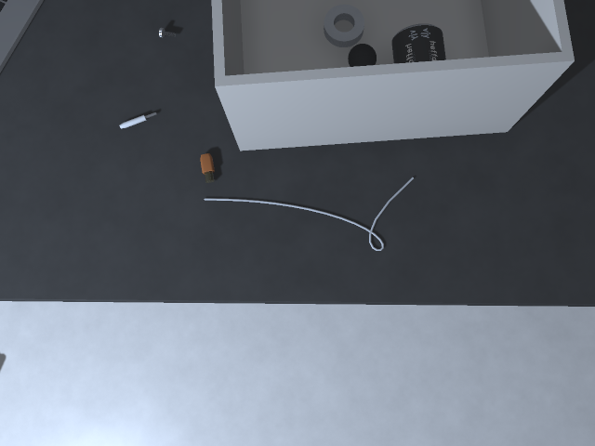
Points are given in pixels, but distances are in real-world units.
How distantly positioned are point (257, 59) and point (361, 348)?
801 millimetres

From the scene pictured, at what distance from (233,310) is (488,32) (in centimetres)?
88.6

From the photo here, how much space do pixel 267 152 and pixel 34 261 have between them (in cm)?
37.2

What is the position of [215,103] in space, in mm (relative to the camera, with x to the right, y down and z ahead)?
(-125, -182, 855)

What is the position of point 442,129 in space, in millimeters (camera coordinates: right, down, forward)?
(210, -135, 805)

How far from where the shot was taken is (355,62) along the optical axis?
0.82 m

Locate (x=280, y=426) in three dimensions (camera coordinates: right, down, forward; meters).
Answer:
(-0.042, 0.492, 1.356)

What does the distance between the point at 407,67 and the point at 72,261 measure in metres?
0.54

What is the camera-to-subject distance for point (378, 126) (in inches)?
30.63

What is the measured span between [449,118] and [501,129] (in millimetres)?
109

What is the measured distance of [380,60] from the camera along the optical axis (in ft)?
2.82

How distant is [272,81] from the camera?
0.62 meters

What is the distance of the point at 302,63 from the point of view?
33.90 inches

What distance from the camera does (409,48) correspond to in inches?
30.99

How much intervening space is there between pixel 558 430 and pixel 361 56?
1.05 meters

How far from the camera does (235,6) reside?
0.80 m

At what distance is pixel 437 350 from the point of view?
4.532 feet

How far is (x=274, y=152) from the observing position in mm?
837
